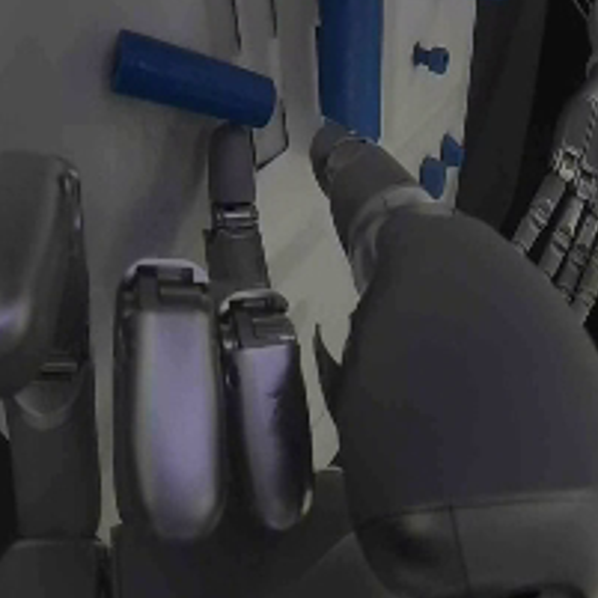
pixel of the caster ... caster not found
closer: point [441, 135] or the blue bar at pixel [191, 78] ... the blue bar at pixel [191, 78]
